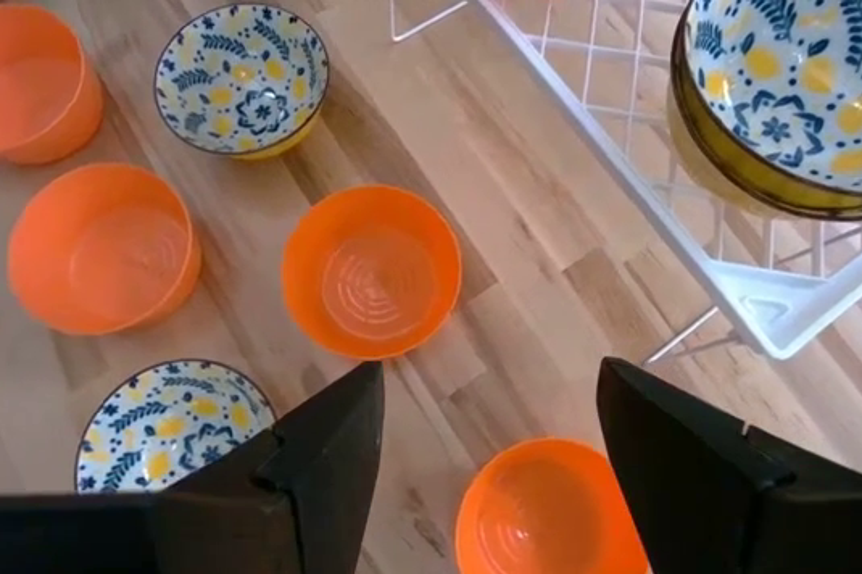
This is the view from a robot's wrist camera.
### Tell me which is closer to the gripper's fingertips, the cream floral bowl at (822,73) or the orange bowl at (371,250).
The cream floral bowl

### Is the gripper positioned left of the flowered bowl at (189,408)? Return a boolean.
False

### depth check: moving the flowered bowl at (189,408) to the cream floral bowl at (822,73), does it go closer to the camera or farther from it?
Closer

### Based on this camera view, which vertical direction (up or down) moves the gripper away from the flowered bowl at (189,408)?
Up

